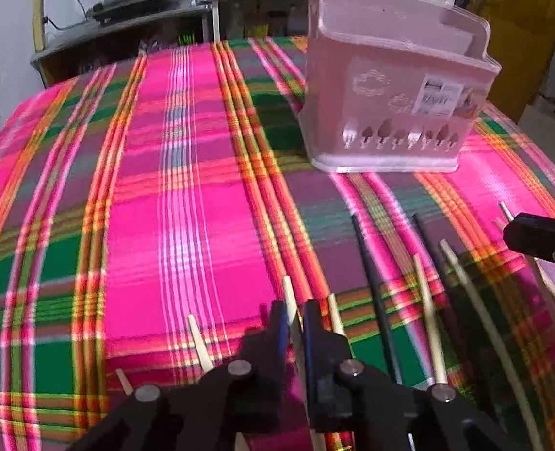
[request] Camera distance of point (68, 188), in millimeters? No need to be exact.
[reply] 218
[request] how far away is point (47, 238) from the camera in this shot
(Unit: millimeters) No need to be exact.
[reply] 185
[request] How do point (283, 42) and point (374, 341) compare, which is closer to the camera?
[reply] point (374, 341)
